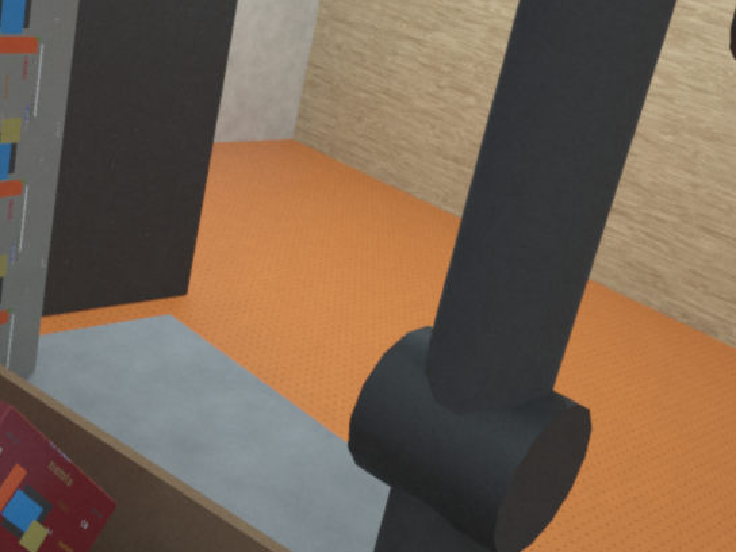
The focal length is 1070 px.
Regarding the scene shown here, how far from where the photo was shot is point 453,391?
483mm

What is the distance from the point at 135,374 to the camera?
0.799 m

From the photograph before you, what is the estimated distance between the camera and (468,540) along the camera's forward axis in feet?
1.654

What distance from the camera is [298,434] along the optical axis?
0.768 metres

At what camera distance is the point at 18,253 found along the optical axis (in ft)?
2.339

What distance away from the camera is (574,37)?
16.58 inches

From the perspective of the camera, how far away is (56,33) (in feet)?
2.198

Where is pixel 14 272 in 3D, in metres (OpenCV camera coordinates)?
(-0.237, -0.002, 0.716)

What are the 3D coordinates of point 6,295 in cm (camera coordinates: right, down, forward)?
(-24.3, 1.3, 71.8)

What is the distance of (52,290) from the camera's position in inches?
91.55

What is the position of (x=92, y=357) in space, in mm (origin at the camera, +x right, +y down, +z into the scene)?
(-208, 62, 807)

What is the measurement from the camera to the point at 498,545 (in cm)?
48.2
